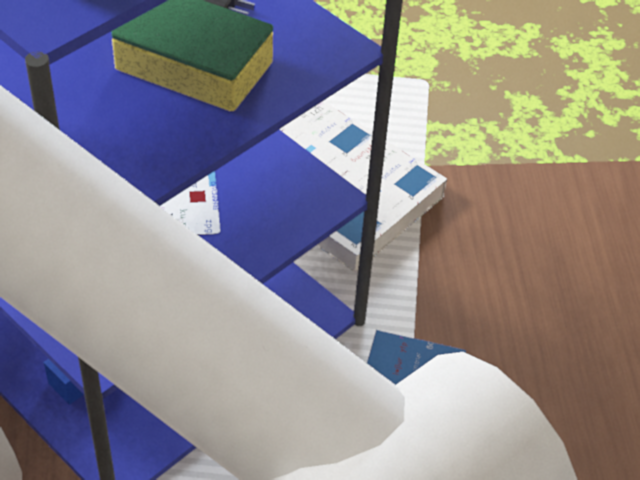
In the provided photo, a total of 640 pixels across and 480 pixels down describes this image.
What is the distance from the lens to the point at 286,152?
3.898ft

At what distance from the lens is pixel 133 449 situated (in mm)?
1172

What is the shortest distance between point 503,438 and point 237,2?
59.5 centimetres

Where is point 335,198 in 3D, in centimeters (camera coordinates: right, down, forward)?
(1.4, -3.8, 115.2)

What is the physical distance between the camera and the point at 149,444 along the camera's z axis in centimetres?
117.6

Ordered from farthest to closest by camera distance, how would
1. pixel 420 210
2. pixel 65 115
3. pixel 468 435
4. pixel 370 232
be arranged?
pixel 420 210, pixel 370 232, pixel 65 115, pixel 468 435

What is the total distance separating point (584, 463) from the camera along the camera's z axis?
1.195 metres

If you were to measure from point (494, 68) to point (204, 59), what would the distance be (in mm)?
1995

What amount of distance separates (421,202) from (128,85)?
1.595 ft

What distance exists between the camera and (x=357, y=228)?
1.339 meters

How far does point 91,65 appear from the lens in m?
0.992

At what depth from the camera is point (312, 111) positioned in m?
1.456

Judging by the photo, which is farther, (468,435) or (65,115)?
(65,115)

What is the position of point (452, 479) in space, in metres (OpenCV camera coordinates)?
(0.056, 0.101, 0.523)

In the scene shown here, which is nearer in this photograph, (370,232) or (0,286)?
(0,286)

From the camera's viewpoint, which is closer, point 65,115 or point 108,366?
point 108,366

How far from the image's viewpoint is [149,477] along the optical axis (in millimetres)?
1153

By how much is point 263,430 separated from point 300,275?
78.9 centimetres

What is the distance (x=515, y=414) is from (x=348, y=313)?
74.8cm

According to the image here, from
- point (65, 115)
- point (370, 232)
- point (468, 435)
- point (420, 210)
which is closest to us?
point (468, 435)

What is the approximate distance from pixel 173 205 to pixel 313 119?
0.353m

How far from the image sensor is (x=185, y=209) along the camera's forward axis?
1.133 m

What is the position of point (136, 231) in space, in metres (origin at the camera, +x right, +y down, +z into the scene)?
(-0.080, -0.004, 0.543)
